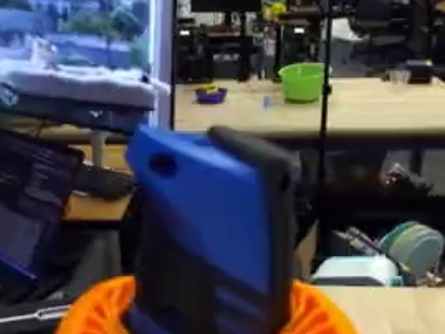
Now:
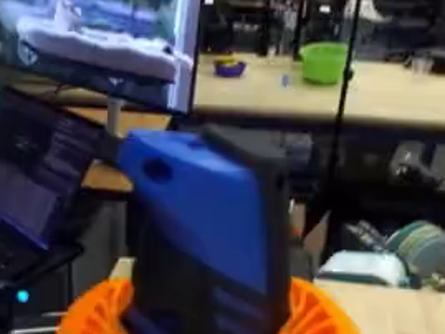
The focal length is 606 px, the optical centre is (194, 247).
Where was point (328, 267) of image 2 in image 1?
[321, 273]
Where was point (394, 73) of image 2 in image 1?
[373, 86]
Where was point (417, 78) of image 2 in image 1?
[397, 88]
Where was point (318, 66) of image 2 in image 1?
[298, 86]
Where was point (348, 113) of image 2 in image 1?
[331, 126]
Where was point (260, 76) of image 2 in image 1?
[241, 100]
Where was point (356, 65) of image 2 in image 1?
[334, 80]
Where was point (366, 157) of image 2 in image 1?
[354, 171]
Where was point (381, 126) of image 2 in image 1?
[365, 136]
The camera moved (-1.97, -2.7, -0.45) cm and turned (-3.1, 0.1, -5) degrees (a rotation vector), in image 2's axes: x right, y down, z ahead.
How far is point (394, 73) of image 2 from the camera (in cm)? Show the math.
Match in image 1: (373, 86)
Lens distortion: small
With the camera's turn undone = (373, 86) rotated by (3.1, -0.1, 5) degrees = (390, 67)
Disparity in y = 67 − 73 = -6 px, too small to triangulate
Depth ≈ 269.3 cm
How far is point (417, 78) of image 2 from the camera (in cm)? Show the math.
Match in image 1: (397, 88)
Lens distortion: small
With the camera's turn undone = (397, 88) rotated by (3.1, -0.1, 5) degrees = (414, 71)
Disparity in y = 71 − 78 = -7 px, too small to triangulate
Depth ≈ 265.1 cm
